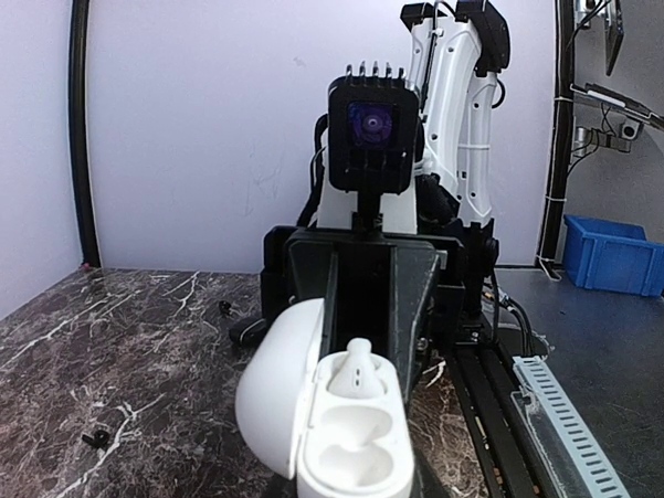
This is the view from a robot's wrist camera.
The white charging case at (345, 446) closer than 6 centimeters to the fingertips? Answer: Yes.
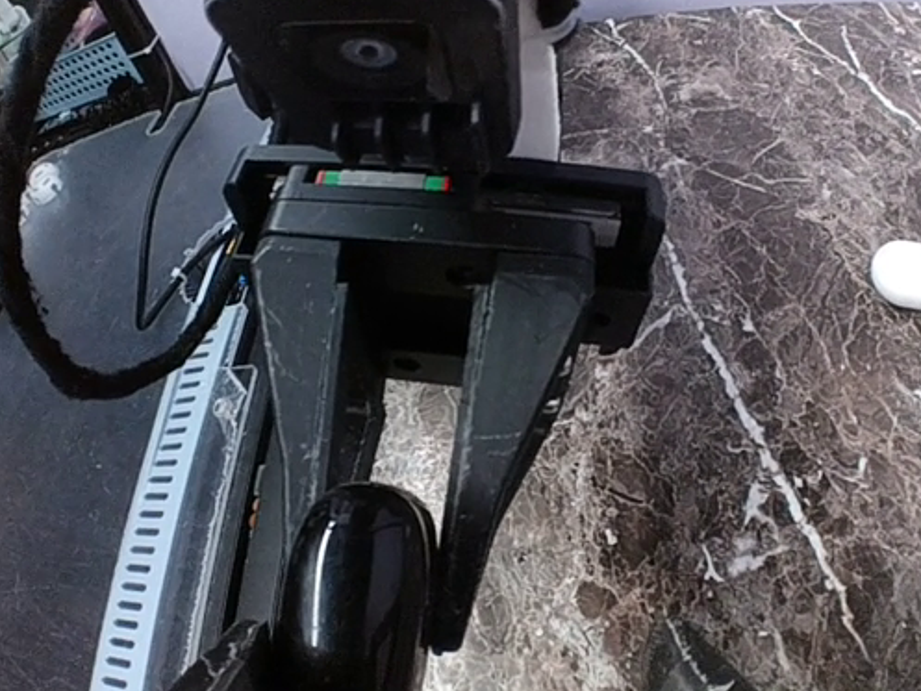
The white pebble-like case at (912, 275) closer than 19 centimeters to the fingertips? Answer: No.
